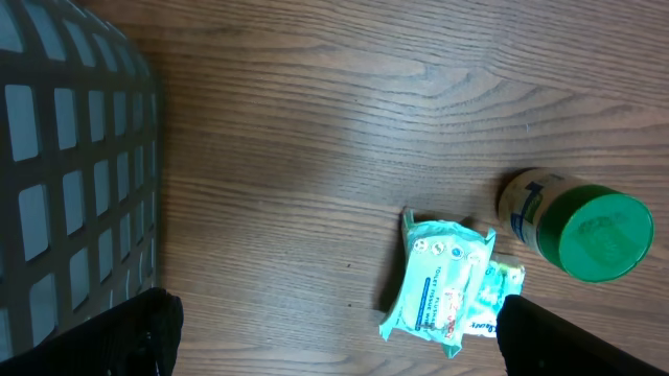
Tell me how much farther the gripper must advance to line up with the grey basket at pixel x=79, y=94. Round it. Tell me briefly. Roughly 7 cm ahead of the tips.
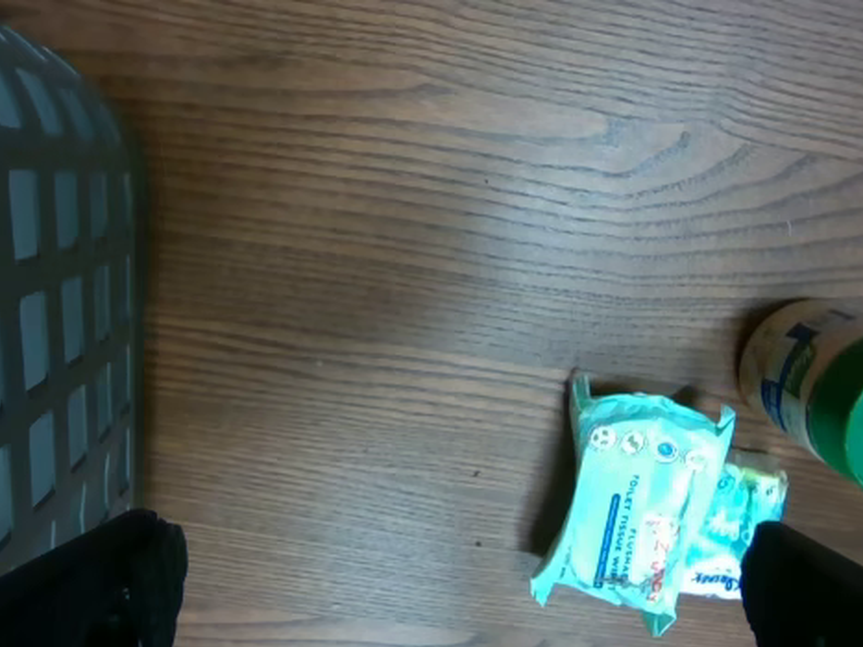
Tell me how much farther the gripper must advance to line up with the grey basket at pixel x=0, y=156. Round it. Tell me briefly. Roughly 8 cm ahead of the tips.
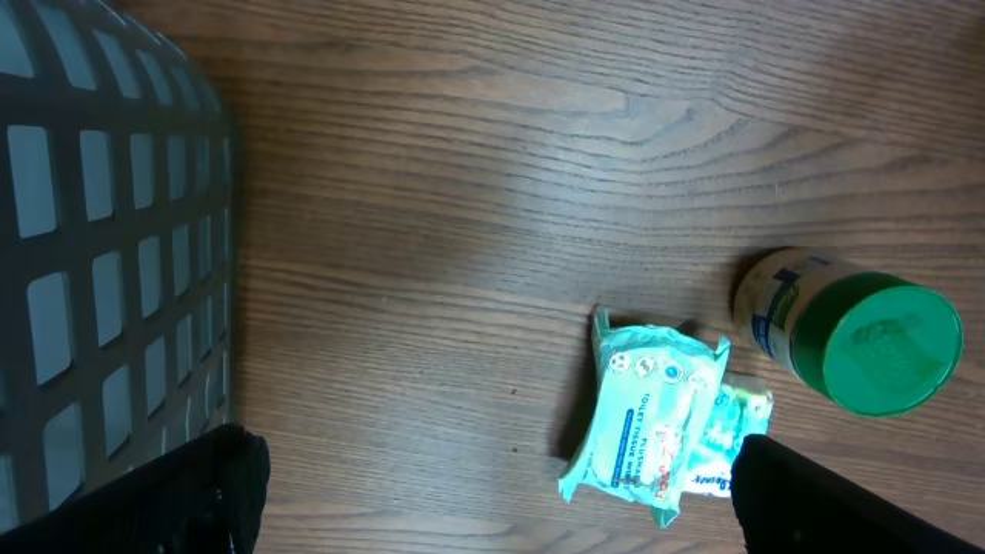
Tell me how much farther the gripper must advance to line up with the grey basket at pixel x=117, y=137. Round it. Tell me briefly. Roughly 7 cm ahead of the tips.
